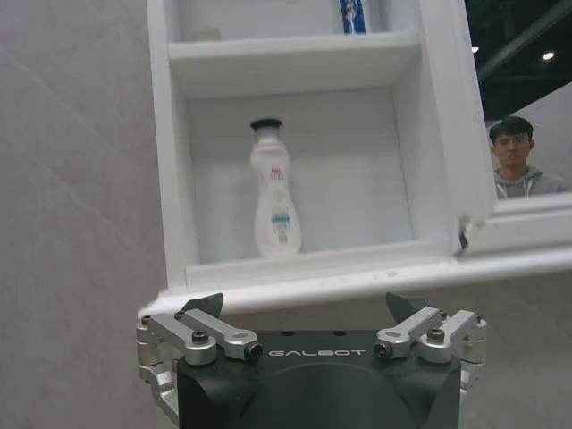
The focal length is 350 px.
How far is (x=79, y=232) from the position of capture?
1.348ft

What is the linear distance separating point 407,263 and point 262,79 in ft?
0.86

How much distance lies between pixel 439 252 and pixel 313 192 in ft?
0.55

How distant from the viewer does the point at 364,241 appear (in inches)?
17.09

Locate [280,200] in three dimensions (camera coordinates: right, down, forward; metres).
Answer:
(-0.008, -0.019, 0.359)

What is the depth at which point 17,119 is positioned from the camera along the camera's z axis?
1.367 ft

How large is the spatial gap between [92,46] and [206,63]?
18.3 cm

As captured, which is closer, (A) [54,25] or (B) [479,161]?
(B) [479,161]

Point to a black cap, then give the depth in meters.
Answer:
(266,123), 0.378 meters

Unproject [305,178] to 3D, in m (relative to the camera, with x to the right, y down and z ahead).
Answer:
(0.022, -0.052, 0.439)

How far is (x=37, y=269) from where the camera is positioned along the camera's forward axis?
0.40 meters

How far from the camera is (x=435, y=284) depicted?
1.051 ft

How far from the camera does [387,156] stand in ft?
1.49

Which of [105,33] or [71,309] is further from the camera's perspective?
[105,33]

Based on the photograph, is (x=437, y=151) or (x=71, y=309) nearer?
(x=437, y=151)

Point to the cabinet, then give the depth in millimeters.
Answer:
(165,134), 337 millimeters

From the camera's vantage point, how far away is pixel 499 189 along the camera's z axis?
1.181ft

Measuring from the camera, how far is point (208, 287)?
318 mm

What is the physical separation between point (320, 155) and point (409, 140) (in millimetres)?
110
